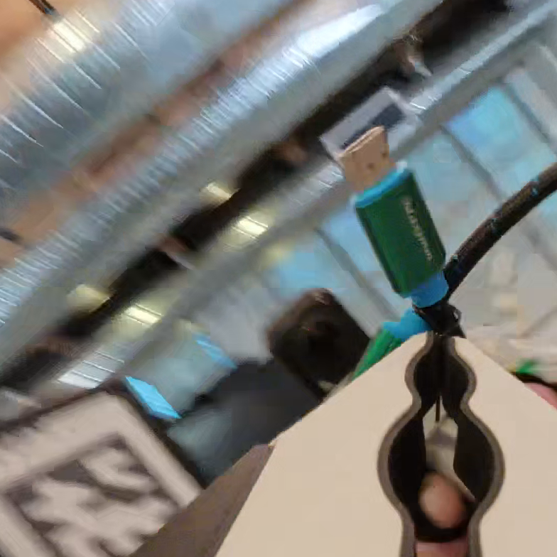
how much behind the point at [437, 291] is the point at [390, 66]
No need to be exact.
approx. 4.8 m

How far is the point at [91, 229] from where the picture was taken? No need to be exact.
approx. 3.6 m

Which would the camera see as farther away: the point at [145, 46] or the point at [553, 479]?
the point at [145, 46]

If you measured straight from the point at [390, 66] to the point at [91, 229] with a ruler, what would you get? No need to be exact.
approx. 2.7 m

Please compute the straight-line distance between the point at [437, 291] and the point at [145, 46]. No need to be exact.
approx. 3.0 m

